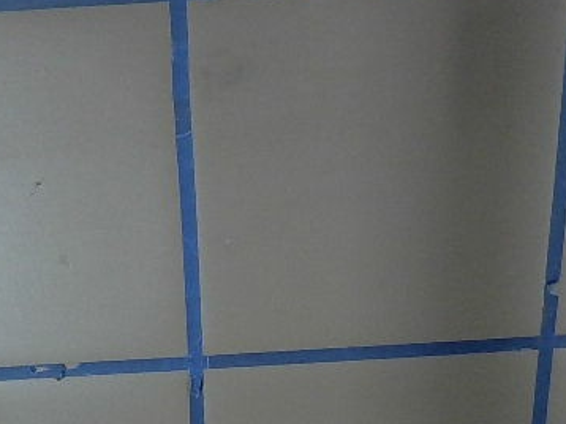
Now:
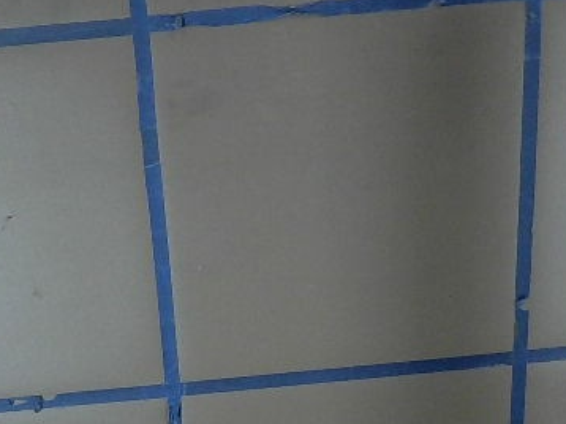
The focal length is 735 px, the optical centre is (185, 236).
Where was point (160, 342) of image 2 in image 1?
[184, 314]
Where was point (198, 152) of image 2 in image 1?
[231, 124]
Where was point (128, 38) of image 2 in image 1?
[165, 5]
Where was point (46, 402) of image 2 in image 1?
[69, 371]
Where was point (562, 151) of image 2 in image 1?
out of view
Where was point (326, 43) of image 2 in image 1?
[366, 16]
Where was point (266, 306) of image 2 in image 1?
[293, 281]
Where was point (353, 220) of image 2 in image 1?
[384, 198]
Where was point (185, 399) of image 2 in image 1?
[208, 372]
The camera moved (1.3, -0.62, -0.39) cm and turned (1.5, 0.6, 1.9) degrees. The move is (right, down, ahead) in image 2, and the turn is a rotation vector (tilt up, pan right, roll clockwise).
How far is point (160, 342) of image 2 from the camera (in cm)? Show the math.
In image 1: (184, 314)
Lens distortion: small
Without the rotation = (184, 314) rotated by (-1.5, -0.6, -1.9) degrees = (179, 334)
Disparity in x = 179 - 160 = 19 px
Pixels from centre = 179 - 185 = -6 px
Depth = (focal length × move right - pixels from centre × move ahead) / disparity = (735 × 1.3 - (-6) × (-0.39)) / 19 = (955.5 - 2.34) / 19 = 953.16 / 19 = 50.2 cm
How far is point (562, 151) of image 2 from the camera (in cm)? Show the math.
In image 1: out of view, so can't triangulate
Estimated depth ≈ 46.8 cm
